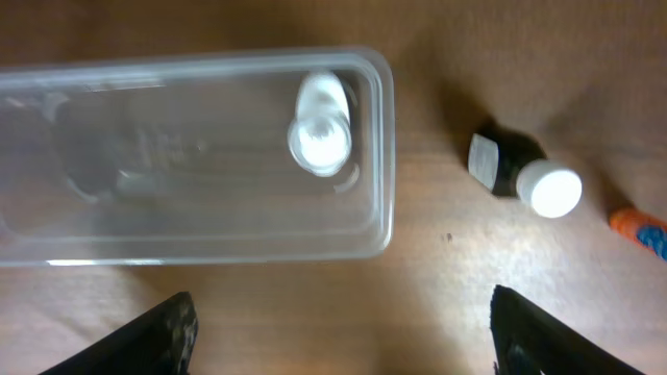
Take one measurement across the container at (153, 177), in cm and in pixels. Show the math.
Real span ≈ 20.2 cm
Opposite edges: (192, 57), (199, 262)
Apparent span = sqrt((199 - 192)^2 + (262 - 57)^2) = 205 px
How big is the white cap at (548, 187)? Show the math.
Real span ≈ 3.0 cm
Opposite edges: (536, 212), (559, 165)
Apparent span = sqrt((559 - 536)^2 + (212 - 165)^2) = 52 px
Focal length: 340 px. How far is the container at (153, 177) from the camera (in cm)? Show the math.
Distance from the camera = focal length * real span / apparent span = 340 * 20.2 / 205 = 33.5 cm
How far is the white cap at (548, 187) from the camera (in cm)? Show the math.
Distance from the camera = focal length * real span / apparent span = 340 * 3.0 / 52 = 19.6 cm
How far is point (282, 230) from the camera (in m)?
0.34
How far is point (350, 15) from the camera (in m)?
0.27
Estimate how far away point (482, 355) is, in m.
0.38
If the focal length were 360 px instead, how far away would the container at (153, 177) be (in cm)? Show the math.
Distance from the camera = focal length * real span / apparent span = 360 * 20.2 / 205 = 35.5 cm
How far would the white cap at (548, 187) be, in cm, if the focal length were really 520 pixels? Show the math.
Distance from the camera = focal length * real span / apparent span = 520 * 3.0 / 52 = 30.0 cm
